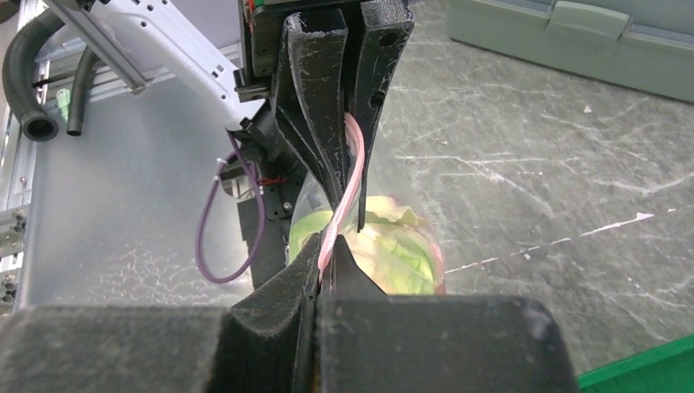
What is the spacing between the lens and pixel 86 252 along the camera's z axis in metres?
0.62

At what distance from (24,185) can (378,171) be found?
64.6 centimetres

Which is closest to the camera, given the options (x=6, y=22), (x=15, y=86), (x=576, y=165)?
(x=576, y=165)

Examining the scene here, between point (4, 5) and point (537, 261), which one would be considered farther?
point (4, 5)

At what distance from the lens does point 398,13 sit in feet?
0.50

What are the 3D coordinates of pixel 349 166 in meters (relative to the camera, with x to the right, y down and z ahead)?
(0.001, -0.016, 0.201)

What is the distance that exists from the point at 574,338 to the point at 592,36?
400 mm

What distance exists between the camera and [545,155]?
1.891 ft

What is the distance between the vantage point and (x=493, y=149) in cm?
59.4

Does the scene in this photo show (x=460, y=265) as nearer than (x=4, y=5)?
Yes

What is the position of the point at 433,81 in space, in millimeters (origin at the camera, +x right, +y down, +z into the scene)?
(147, -194, 660)

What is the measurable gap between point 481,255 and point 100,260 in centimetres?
58.2

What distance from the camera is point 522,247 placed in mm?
528

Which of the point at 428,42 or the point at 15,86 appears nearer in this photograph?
the point at 428,42

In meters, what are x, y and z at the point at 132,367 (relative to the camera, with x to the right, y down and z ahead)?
(-0.017, 0.013, 0.030)

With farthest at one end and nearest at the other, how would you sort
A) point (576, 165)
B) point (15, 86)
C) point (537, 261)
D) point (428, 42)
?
point (15, 86), point (428, 42), point (576, 165), point (537, 261)

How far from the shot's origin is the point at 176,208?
631mm

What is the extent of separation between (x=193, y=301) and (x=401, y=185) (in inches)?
13.75

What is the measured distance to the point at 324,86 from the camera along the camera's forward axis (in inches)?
6.55

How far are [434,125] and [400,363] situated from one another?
2.042 ft

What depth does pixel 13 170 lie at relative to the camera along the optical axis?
28.43 inches

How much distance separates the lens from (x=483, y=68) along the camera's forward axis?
65.7 centimetres

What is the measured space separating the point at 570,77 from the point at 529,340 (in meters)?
0.71
